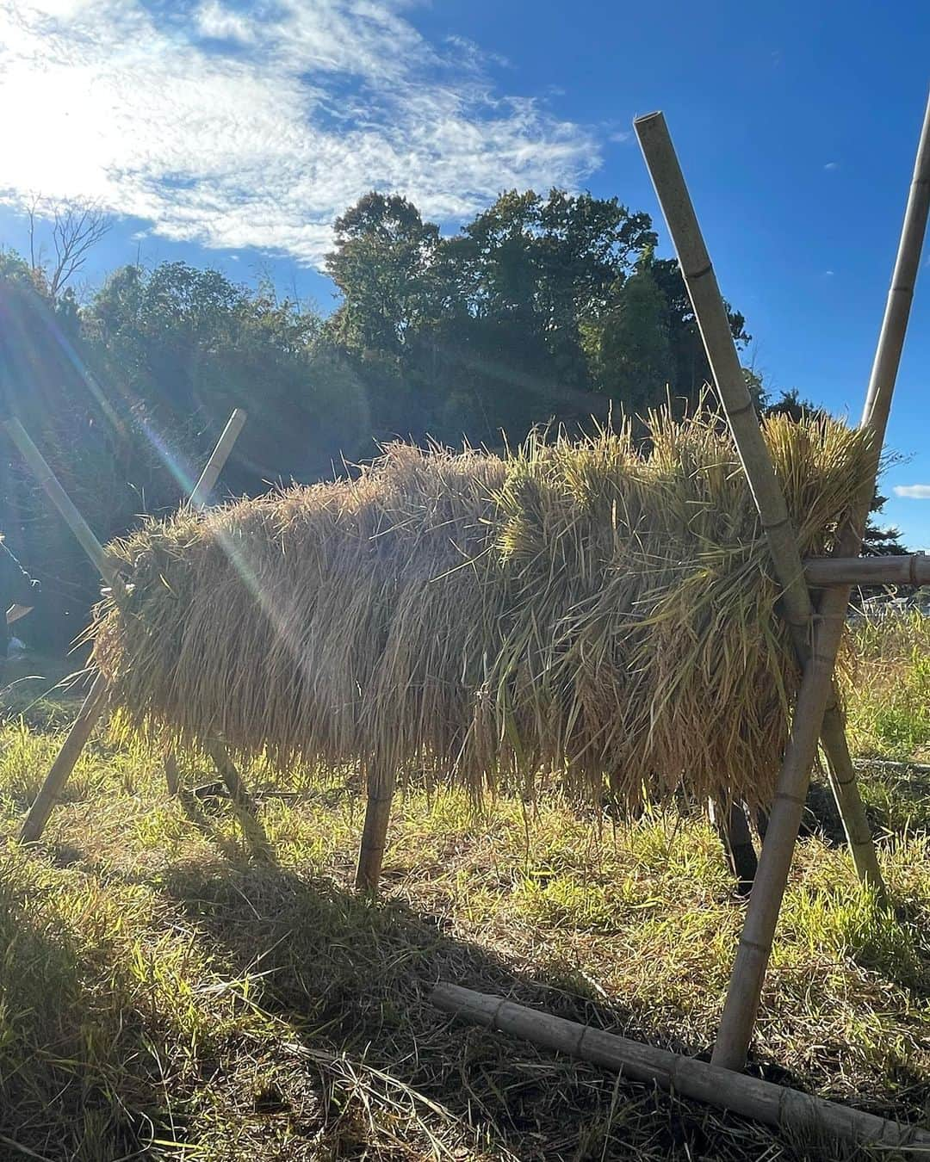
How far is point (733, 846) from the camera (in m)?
2.834
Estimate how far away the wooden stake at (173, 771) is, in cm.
432.0
